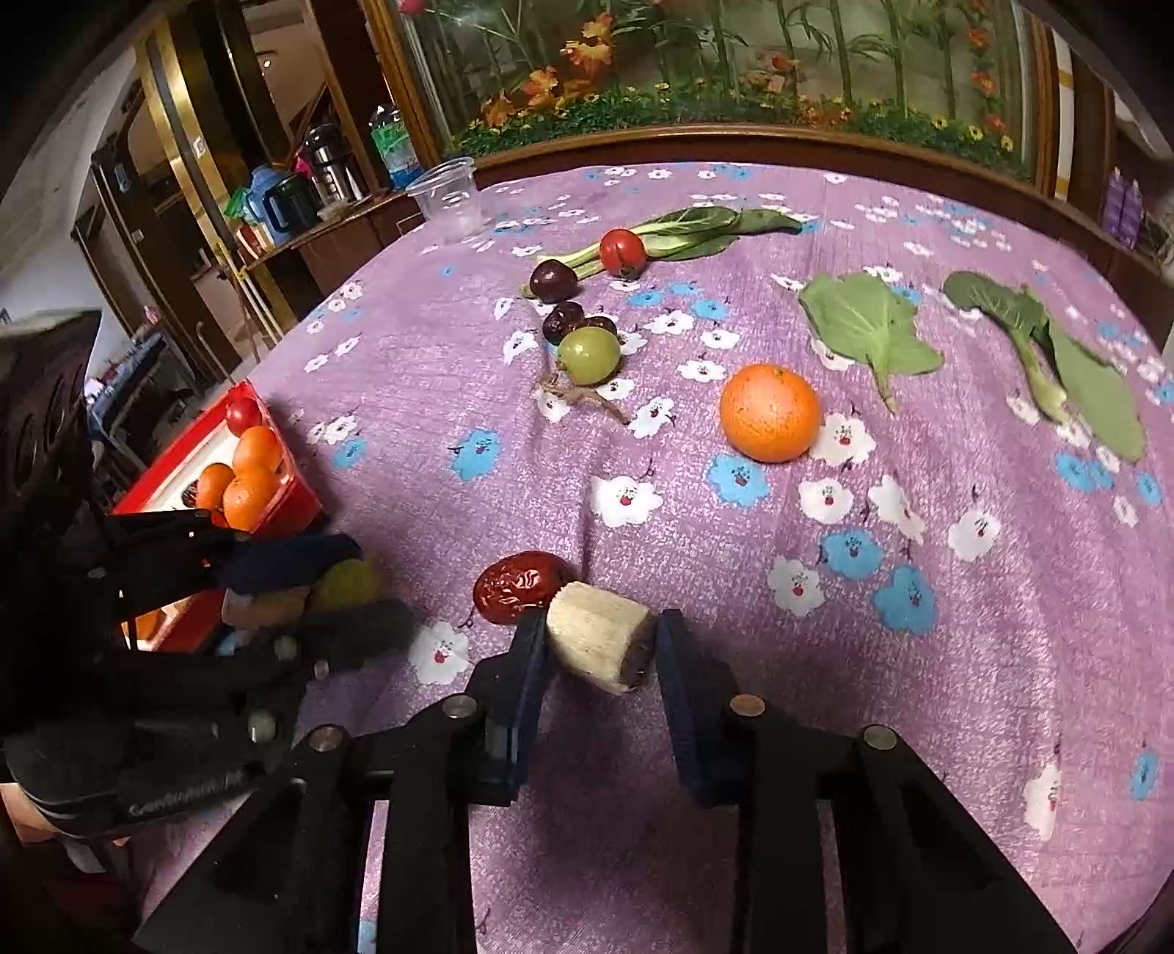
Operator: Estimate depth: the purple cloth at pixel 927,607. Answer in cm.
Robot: The camera is 11.0 cm from the purple cloth at pixel 927,607.
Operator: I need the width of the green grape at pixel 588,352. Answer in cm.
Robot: Best guess: 2.7 cm.
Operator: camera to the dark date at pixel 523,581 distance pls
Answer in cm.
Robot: Somewhere near 12.8 cm.
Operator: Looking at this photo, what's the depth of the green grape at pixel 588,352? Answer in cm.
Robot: That's 18.8 cm.
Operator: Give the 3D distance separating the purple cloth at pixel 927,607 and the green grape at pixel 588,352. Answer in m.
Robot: 0.164 m
